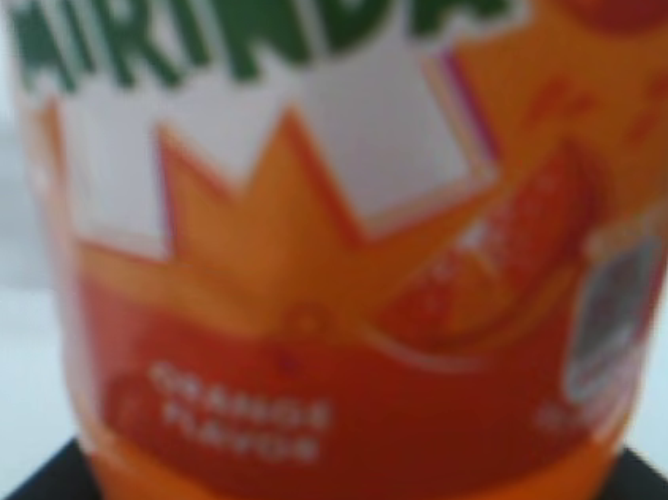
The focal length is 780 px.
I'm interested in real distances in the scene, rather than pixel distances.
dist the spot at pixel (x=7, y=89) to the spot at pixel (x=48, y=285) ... 8 in
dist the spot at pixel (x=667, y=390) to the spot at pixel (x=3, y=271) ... 9 in
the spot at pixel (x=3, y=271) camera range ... 12 in
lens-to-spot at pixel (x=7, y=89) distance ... 18 in
